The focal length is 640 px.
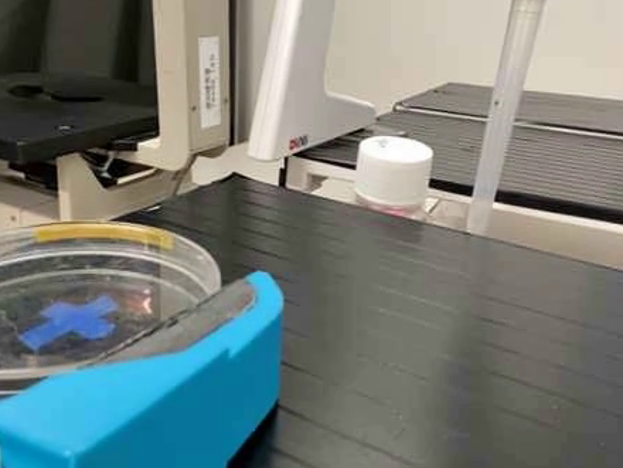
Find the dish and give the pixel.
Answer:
(43, 299)

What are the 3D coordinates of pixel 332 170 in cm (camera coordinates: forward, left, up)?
(43.7, -1.4, 4.3)

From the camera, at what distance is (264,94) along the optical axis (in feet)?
1.332

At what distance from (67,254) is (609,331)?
0.186 metres

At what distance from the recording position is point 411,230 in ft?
0.981

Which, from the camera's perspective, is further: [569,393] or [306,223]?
[306,223]

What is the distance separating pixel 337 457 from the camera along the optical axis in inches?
5.82

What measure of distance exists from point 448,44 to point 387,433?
1.073 m

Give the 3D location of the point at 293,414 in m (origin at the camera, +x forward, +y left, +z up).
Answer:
(0.162, 0.004, -0.045)

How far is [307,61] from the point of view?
42.2 centimetres

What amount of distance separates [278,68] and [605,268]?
0.750 feet

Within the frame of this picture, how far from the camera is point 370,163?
332 mm

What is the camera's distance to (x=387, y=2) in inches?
45.95

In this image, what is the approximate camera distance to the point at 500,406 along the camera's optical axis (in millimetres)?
171

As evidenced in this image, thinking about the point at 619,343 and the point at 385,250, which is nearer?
the point at 619,343

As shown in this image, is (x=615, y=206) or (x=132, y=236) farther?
(x=615, y=206)

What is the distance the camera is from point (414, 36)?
116.1 cm

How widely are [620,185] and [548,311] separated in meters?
0.234
